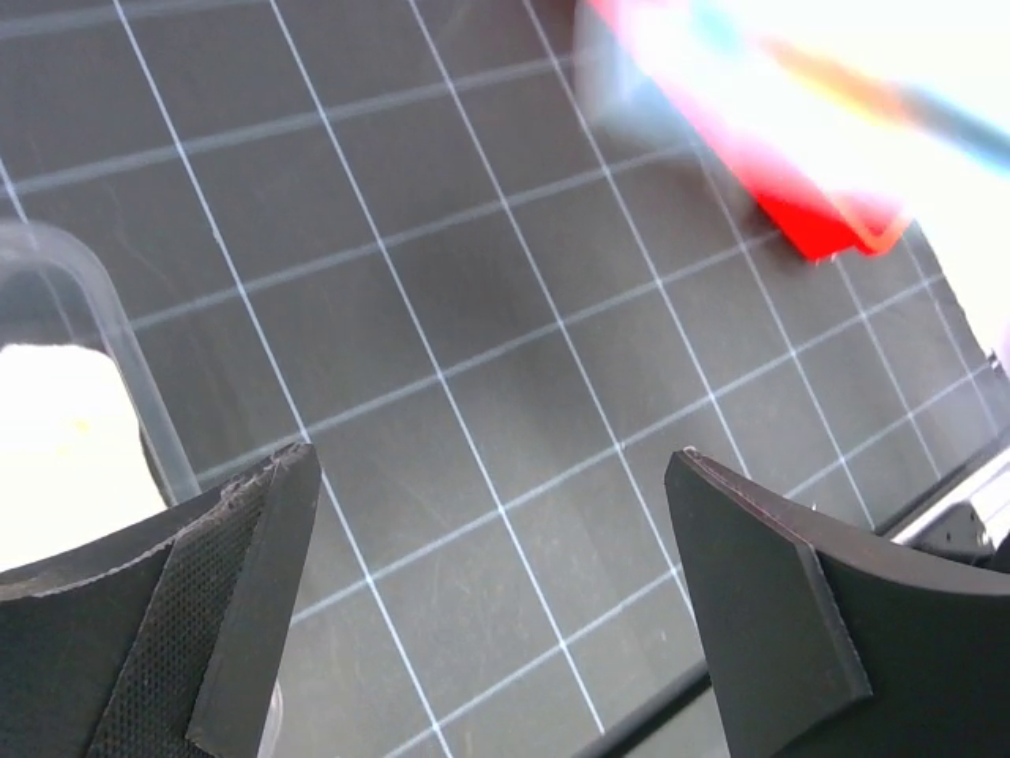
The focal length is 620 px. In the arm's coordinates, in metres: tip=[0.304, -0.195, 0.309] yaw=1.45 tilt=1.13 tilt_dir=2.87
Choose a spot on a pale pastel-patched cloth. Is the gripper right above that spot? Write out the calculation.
Pale pastel-patched cloth: pixel (74, 474)
Going straight down, the gripper lands at: (362, 501)
Error right in the picture: about -0.155 m
Error up in the picture: about 0.008 m
Picture right, in the arm's axes = (cos(yaw), sin(yaw)) = (cos(1.45), sin(1.45)) = (0.121, 0.993)
Picture up, in the arm's axes = (-sin(yaw), cos(yaw)) = (-0.993, 0.121)
Move = error right * picture right + error up * picture up = -0.155 * (0.121, 0.993) + 0.008 * (-0.993, 0.121) = (-0.027, -0.153) m
New position = tip + move = (0.304, -0.195) + (-0.027, -0.153) = (0.277, -0.348) m
Distance to move = sqrt((-0.027)^2 + (-0.153)^2) = 0.155 m
Lined up (within 0.02 m)? 0.155 >= 0.02, so no
